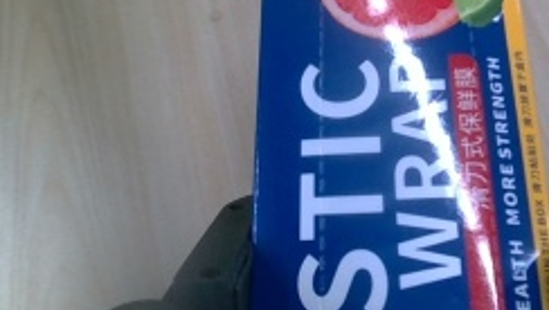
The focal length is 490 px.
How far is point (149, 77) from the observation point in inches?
8.88

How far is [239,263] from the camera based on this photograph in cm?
6.8

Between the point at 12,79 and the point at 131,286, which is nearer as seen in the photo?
the point at 131,286

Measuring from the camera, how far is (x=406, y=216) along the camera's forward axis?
67mm

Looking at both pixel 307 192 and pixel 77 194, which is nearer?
pixel 307 192

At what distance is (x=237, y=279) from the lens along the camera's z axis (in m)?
0.066

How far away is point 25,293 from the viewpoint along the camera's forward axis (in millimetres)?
193

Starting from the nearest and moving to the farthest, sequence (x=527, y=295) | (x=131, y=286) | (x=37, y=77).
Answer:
(x=527, y=295) < (x=131, y=286) < (x=37, y=77)

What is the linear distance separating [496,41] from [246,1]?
0.176m

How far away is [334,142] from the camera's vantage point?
0.240ft

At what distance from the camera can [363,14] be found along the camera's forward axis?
0.266 ft

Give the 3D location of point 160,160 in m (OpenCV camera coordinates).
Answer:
(-0.045, 0.003, 0.209)

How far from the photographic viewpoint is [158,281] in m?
0.188

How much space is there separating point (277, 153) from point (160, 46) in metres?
0.171

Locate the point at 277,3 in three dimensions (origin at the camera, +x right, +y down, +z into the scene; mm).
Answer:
(1, -25, 86)

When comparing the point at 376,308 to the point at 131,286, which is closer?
the point at 376,308

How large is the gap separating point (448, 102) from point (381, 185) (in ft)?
0.056

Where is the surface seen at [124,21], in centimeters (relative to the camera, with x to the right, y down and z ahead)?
(-6.6, -6.0, 23.9)

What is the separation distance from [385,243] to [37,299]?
0.549ft

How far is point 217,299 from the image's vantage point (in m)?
0.063

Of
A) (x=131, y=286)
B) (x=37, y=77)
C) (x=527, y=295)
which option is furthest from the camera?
(x=37, y=77)

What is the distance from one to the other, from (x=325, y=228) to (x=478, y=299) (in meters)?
0.023
